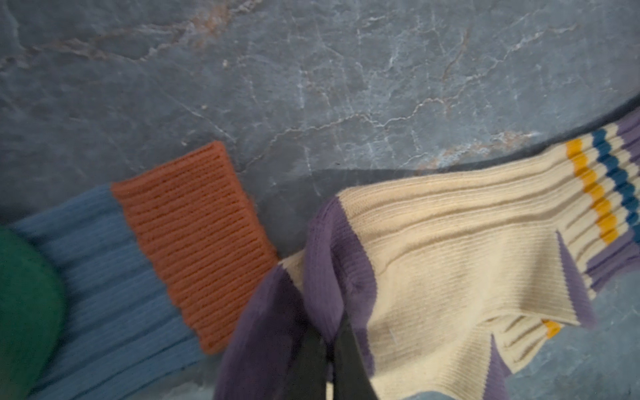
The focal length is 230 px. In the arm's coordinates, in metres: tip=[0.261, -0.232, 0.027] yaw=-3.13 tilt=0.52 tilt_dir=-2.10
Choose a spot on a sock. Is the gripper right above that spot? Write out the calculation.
Sock: at (158, 250)
Going straight down, the gripper lands at: (318, 315)
Offset right in the picture ≈ -0.063 m
Offset up in the picture ≈ 0.032 m
Picture right, in the arm's axes = (cos(yaw), sin(yaw)) = (cos(-3.13), sin(-3.13)) = (-1.000, -0.012)
Picture up, in the arm's axes = (-sin(yaw), cos(yaw)) = (0.012, -1.000)
Move = offset right · picture right + offset up · picture up = -0.063 · (-1.000, -0.012) + 0.032 · (0.012, -1.000) = (0.063, -0.031) m
New position = tip + move = (0.261, -0.232) + (0.063, -0.031) = (0.324, -0.263) m
Length of the move = √(0.063² + (-0.031)²) = 0.070 m
Lined up (within 0.02 m)? 0.070 ≥ 0.02, so no
